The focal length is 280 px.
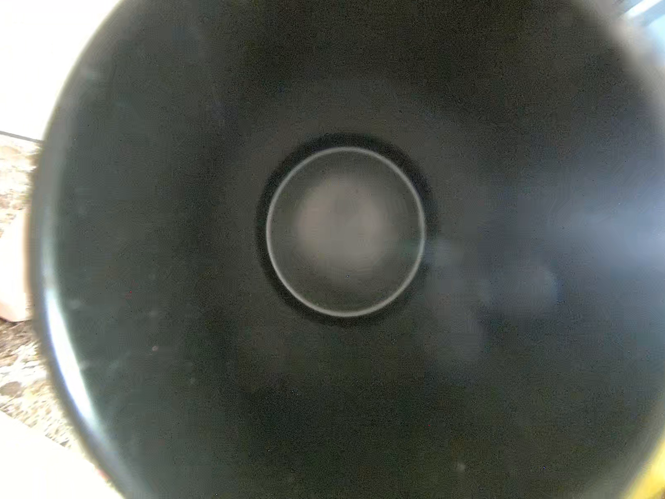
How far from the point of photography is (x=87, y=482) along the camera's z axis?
239mm

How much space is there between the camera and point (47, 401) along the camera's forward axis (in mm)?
259

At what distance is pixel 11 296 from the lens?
0.881ft

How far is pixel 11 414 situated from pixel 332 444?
0.332 metres

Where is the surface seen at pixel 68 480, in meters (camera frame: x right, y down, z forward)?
(-0.225, 0.183, 0.232)

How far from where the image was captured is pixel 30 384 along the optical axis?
0.257 metres

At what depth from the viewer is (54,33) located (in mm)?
419

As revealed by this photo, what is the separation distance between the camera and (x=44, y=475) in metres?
0.224

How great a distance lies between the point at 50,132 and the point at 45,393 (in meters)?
0.346

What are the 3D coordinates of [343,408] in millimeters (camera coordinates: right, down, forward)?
(3, 44, 82)

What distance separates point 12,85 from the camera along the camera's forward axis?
426mm

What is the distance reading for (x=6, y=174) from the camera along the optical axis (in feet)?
1.267

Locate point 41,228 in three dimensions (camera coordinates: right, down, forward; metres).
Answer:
(-0.048, -0.003, 0.045)

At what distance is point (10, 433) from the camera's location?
0.218m

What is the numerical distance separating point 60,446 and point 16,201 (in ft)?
1.054
